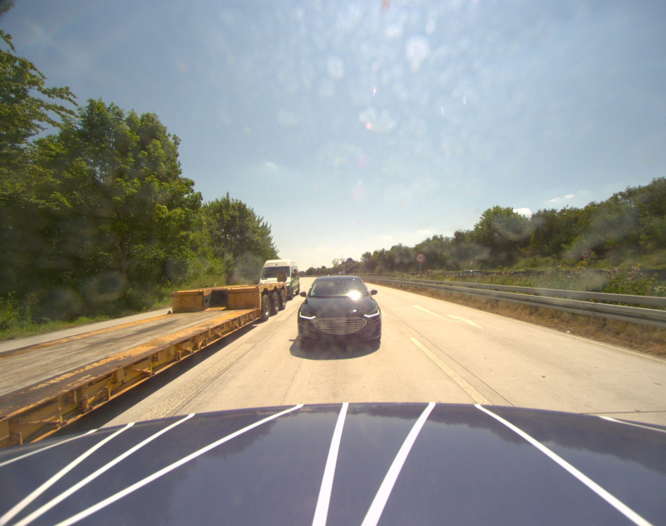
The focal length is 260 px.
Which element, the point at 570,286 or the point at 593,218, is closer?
the point at 570,286

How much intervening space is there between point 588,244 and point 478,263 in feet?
51.2

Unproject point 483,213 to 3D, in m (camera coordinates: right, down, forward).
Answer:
(23.06, -7.55, 38.46)

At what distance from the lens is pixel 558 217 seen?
85.9 feet

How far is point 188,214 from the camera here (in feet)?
55.0

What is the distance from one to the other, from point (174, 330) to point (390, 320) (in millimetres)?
6150

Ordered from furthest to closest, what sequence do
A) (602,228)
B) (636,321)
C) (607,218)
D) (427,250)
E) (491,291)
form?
(427,250), (602,228), (607,218), (491,291), (636,321)

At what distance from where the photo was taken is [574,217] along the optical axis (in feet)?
79.6

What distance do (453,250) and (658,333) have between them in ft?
149

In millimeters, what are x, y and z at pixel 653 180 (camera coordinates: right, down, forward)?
(24828, -6359, 18861)

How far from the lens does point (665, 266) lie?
49.6 feet

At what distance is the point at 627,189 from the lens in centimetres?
2073

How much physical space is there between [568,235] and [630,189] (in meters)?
6.50

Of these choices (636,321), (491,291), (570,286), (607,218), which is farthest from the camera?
(607,218)

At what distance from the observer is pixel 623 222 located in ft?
65.6

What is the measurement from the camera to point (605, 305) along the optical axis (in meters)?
5.37

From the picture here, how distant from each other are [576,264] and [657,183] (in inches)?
302

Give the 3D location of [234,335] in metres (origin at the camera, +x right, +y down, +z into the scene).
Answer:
(-2.36, 1.76, 6.21)

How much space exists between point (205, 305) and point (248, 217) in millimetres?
30610

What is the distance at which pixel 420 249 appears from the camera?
189 ft

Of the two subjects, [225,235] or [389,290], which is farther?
[225,235]

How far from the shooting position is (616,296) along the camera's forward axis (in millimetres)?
5915

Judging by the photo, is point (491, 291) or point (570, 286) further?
point (491, 291)
